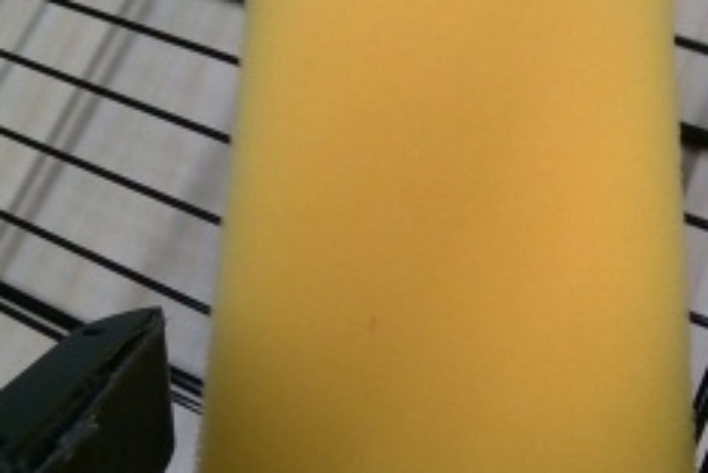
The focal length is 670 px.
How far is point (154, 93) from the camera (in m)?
0.192
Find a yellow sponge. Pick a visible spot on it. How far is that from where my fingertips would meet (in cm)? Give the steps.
Where the fingertips would meet: pixel (444, 352), depth ~ 11.4 cm
Yellow sponge: pixel (447, 419), depth ~ 9.4 cm
Forward = object depth - fingertip depth = 9.4 - 11.4 = -2.0 cm
Right of the fingertips ~ -0.1 cm
Down from the fingertips ~ 0.8 cm
Straight-line distance = sqrt(forward**2 + right**2 + down**2) = sqrt((-2.0)**2 + (-0.1)**2 + 0.8**2) = 2.2 cm
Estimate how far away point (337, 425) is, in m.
0.096
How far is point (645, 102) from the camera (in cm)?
10.0
